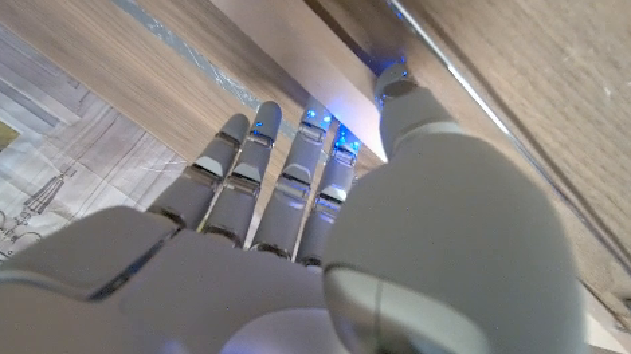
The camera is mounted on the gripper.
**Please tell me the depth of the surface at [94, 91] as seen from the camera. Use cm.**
That's 27.5 centimetres.

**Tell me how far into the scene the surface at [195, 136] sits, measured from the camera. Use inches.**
I'd say 9.4 inches.

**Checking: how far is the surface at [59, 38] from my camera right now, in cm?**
Maybe 22.4 centimetres.

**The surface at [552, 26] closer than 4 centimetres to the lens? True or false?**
false

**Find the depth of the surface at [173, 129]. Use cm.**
About 24.9 centimetres from the camera.

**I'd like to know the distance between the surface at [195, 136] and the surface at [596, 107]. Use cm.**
That's roughly 23.2 centimetres.

